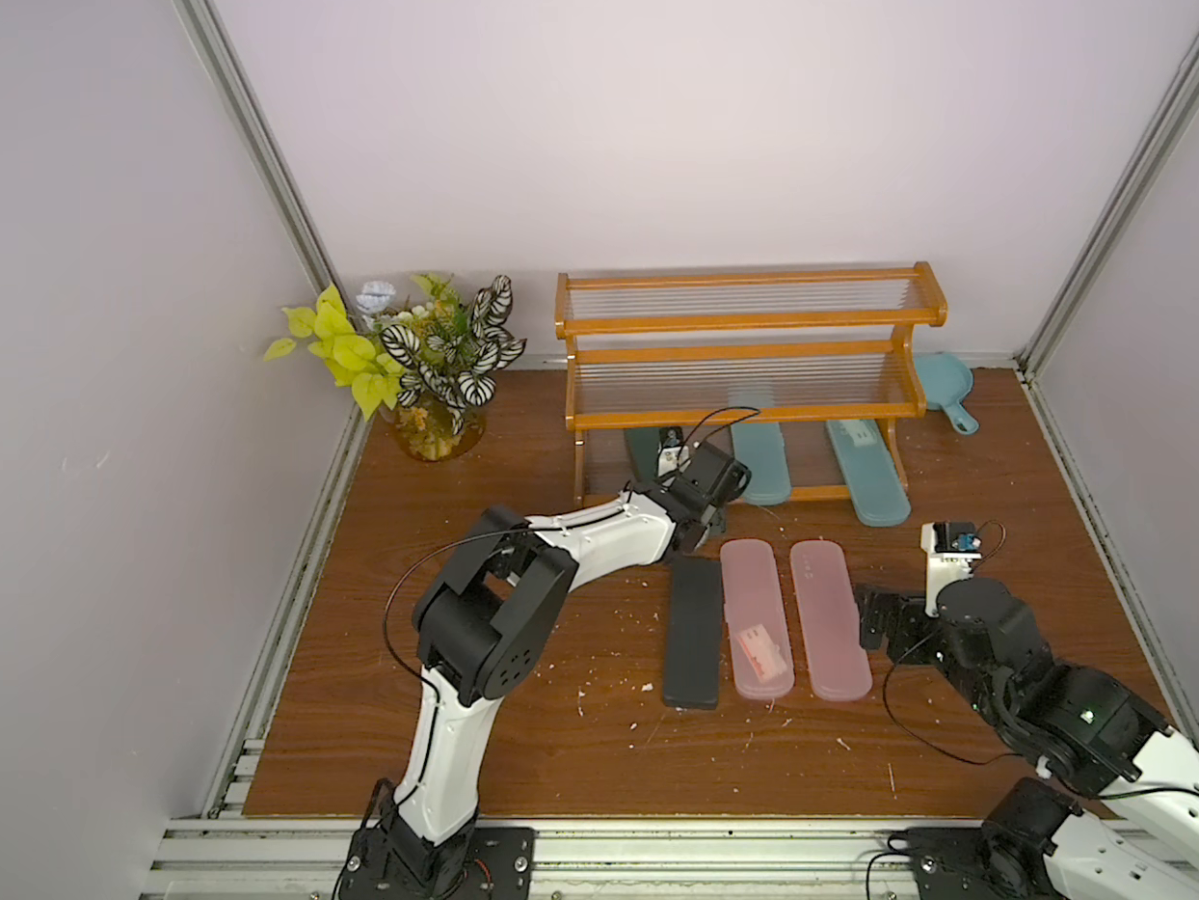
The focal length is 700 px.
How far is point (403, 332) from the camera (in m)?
0.89
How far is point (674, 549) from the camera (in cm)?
72.5
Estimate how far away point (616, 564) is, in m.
0.65
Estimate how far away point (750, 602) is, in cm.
93.4
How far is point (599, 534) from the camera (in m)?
0.61
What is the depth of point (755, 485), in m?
1.03
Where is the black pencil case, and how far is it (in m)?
(694, 601), 0.924 m
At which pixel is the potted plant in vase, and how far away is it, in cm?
(429, 352), 90.4 cm
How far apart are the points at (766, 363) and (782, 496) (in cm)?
19.6
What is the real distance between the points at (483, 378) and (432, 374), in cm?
6.6
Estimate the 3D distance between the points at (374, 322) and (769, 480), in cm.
60.0
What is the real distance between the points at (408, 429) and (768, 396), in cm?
56.2
